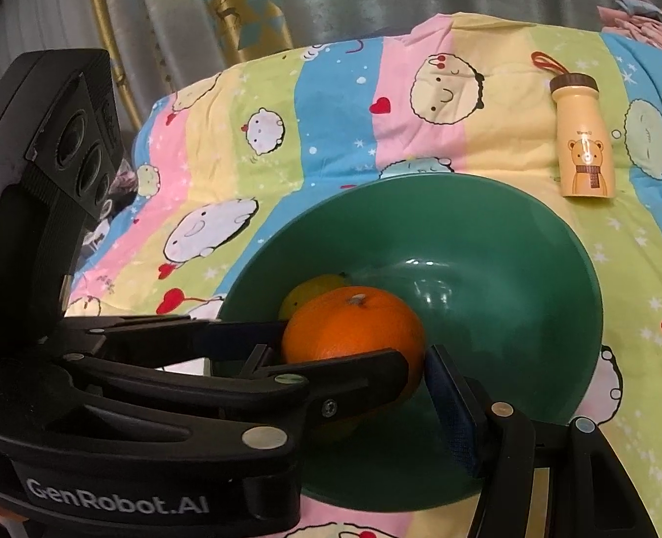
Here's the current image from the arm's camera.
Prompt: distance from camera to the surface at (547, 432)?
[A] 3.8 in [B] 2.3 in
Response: B

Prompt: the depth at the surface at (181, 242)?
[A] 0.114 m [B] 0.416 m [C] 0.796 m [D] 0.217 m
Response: B

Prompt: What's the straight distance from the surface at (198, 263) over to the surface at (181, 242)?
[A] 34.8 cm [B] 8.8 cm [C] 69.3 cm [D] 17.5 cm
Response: B

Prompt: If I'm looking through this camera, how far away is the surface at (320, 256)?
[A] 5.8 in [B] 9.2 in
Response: B

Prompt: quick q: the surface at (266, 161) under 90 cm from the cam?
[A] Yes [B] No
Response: A

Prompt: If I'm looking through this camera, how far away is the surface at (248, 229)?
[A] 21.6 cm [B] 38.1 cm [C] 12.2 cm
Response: B

